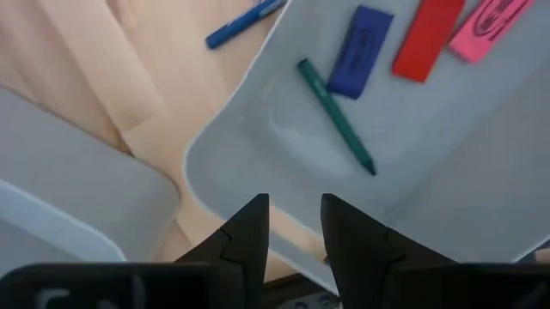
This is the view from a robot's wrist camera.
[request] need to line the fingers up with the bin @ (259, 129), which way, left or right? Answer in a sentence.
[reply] From the hand's current position, the bin @ (259, 129) is to the left.
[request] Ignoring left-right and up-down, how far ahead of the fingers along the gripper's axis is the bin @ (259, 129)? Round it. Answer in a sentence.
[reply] The approach depth from the fingertips to the bin @ (259, 129) is about 4 in.
